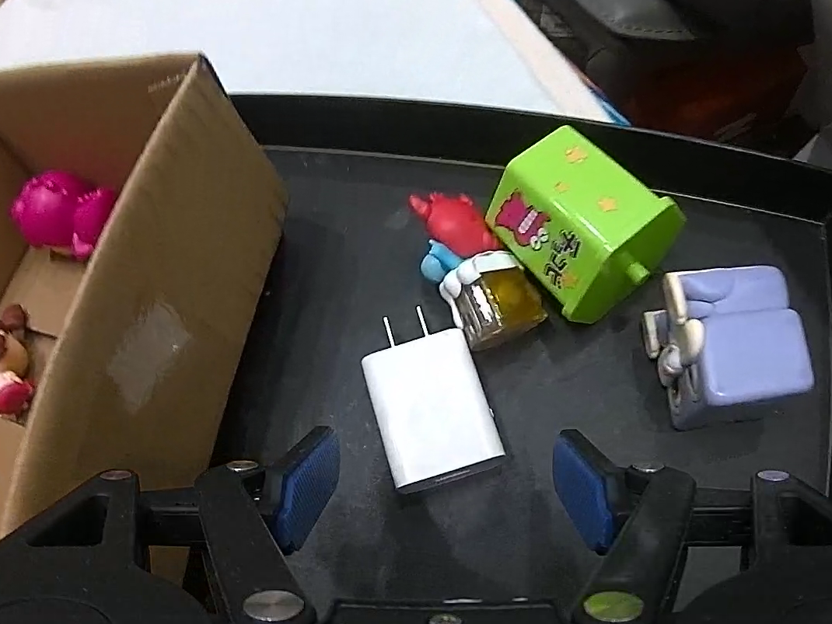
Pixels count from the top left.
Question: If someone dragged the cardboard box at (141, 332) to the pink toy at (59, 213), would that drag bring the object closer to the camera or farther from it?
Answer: farther

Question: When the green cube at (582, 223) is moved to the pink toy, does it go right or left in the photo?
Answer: left

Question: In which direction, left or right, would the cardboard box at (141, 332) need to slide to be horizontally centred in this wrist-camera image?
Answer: right

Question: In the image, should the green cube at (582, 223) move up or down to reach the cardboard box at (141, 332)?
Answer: down

